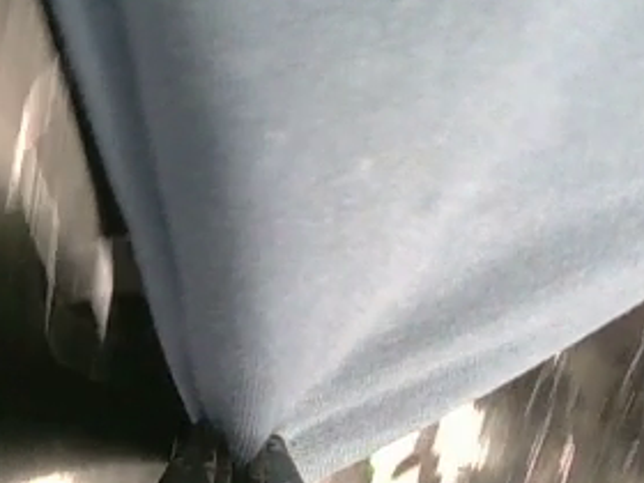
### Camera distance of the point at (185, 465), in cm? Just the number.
12.1

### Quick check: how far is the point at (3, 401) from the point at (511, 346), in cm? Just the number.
9.9

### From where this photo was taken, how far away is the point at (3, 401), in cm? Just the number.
12.1

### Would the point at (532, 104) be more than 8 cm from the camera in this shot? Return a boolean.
true

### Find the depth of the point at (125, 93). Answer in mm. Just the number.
113

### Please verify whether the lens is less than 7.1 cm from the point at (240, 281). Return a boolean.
false

